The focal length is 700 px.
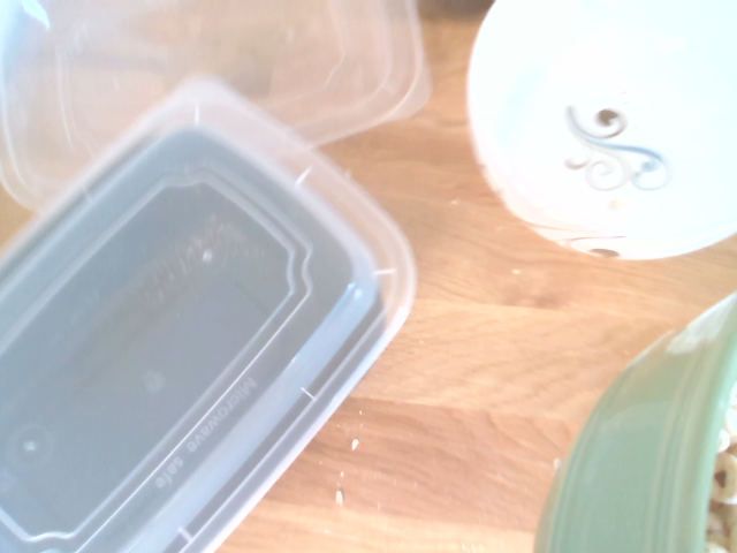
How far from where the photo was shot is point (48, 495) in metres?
0.261

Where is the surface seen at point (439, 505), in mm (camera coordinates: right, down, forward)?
(31, 99, 307)

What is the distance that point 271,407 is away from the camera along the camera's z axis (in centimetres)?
26.7

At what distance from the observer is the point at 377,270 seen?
0.280 meters

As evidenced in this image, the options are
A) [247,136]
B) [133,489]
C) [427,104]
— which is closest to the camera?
[133,489]

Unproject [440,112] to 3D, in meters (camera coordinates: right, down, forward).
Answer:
(0.037, -0.084, 0.355)

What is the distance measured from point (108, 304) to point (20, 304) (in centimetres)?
3.7

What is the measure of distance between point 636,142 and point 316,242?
0.552 ft

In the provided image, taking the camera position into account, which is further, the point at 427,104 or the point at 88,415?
the point at 427,104

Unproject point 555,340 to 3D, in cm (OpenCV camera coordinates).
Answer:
(8.6, 2.9, 32.0)

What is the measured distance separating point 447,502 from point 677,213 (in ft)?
0.550

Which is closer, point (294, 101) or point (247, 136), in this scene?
point (247, 136)

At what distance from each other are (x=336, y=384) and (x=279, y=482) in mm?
73

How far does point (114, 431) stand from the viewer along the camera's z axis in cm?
26.5

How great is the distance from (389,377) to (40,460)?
0.147 m

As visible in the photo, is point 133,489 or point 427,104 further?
point 427,104

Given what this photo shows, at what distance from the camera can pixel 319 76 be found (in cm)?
36.7

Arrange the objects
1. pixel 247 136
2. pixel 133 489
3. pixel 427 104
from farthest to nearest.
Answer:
1. pixel 427 104
2. pixel 247 136
3. pixel 133 489

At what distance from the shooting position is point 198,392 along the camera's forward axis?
0.265 metres

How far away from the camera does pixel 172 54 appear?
38.2 centimetres

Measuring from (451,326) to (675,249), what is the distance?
0.101m

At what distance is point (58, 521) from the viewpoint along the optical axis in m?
0.258

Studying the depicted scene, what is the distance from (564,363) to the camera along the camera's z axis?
0.317m
